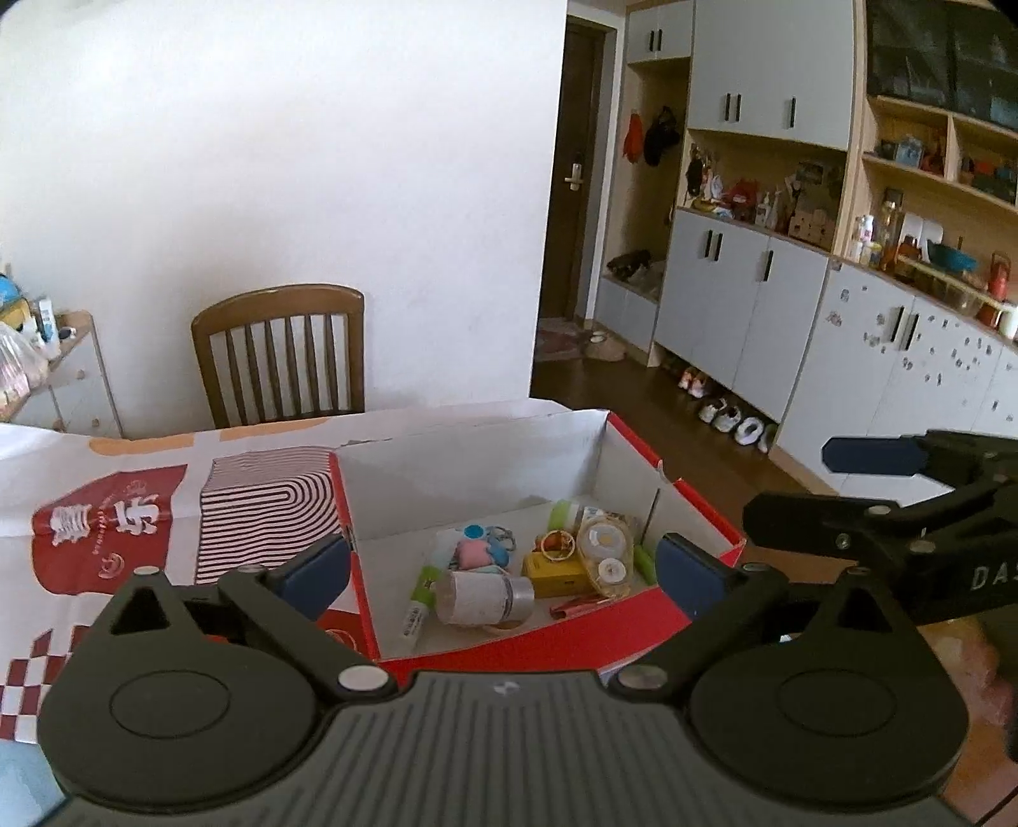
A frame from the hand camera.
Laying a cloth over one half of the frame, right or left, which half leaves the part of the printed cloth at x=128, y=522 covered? left
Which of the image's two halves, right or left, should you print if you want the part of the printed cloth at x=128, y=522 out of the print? right
